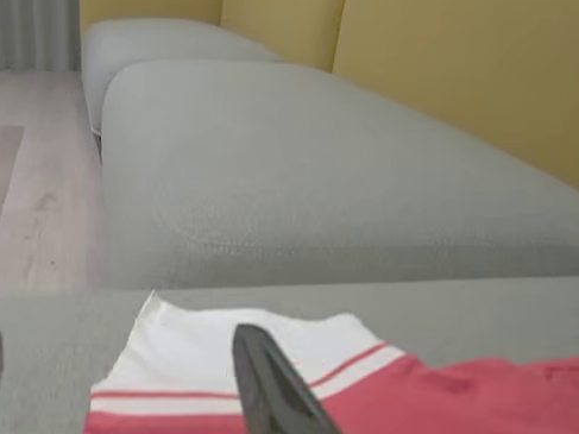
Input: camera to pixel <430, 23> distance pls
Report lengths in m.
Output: 1.284 metres
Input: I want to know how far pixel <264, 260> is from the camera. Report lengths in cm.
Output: 57.4 centimetres
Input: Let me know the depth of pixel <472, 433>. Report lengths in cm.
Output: 26.9 centimetres
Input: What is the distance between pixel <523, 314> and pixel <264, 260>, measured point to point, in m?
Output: 0.228 metres
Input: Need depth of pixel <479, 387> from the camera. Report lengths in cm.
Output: 30.1 centimetres
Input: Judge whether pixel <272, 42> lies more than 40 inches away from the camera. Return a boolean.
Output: True
